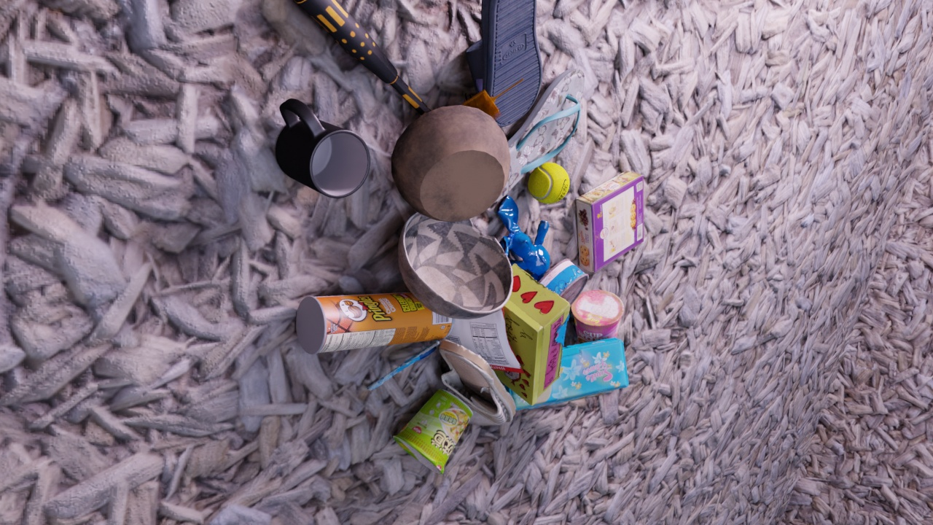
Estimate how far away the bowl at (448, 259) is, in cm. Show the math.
Edge pixels: (398, 265), (511, 265)
Actual size across the view ≈ 16.0 cm
Size in the image = 511 - 398 = 113 px
Focal length ≈ 670 px
Distance from the camera = focal length · actual size / size in the image = 670 · 16.0 / 113 = 94.9 cm
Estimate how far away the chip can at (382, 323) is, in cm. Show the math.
Edge pixels: (296, 325), (450, 318)
Actual size across the view ≈ 21.5 cm
Size in the image = √((450 - 296)² + (325 - 318)²) = 154 px
Distance from the camera = focal length · actual size / size in the image = 670 · 21.5 / 154 = 93.5 cm
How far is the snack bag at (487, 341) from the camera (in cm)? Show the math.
Edge pixels: (452, 320), (520, 371)
Actual size across the view ≈ 13.2 cm
Size in the image = √((520 - 452)² + (371 - 320)²) = 85 px
Distance from the camera = focal length · actual size / size in the image = 670 · 13.2 / 85 = 104.0 cm
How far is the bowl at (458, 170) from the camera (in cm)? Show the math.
Edge pixels: (391, 163), (510, 163)
Actual size across the view ≈ 15.8 cm
Size in the image = 510 - 391 = 119 px
Distance from the camera = focal length · actual size / size in the image = 670 · 15.8 / 119 = 89.0 cm
